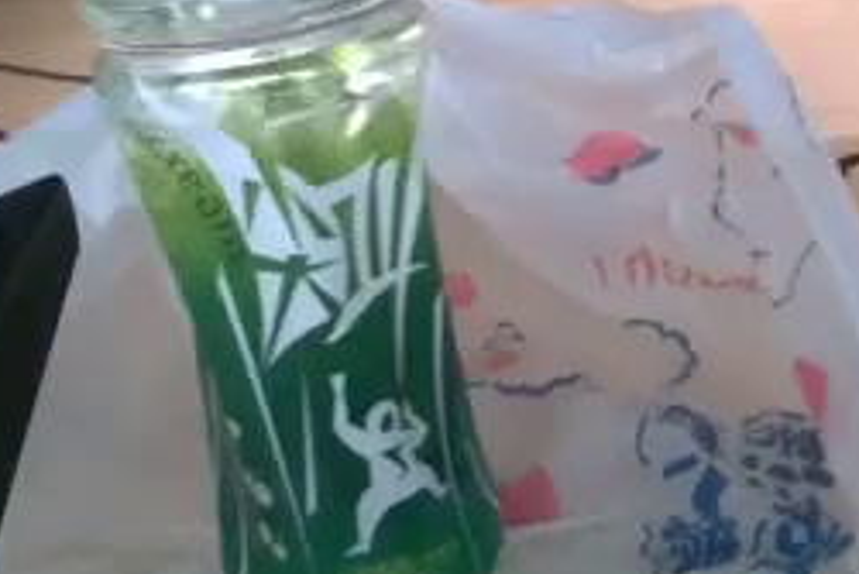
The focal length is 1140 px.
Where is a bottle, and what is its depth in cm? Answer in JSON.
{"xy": [324, 355], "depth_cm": 23.9}
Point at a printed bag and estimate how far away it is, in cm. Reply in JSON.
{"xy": [754, 493], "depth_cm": 31.4}
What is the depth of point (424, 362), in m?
0.256
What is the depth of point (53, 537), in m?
0.294
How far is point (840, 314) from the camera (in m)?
0.271
